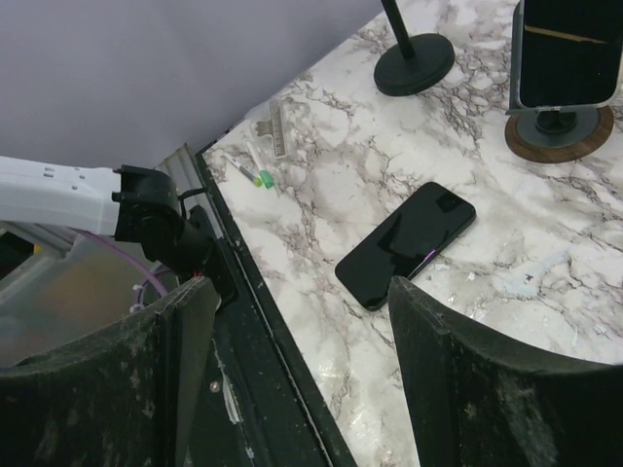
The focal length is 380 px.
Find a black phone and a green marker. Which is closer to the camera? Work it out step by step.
Black phone: pixel (433, 214), depth ≈ 38.9 cm
Green marker: pixel (265, 175), depth ≈ 54.9 cm
Depths: 38.9 < 54.9
Closer: black phone
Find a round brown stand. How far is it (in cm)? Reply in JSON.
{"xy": [568, 140], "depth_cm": 36.5}
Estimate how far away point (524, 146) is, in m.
0.39
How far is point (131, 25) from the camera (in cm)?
57.2
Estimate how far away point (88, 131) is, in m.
0.64
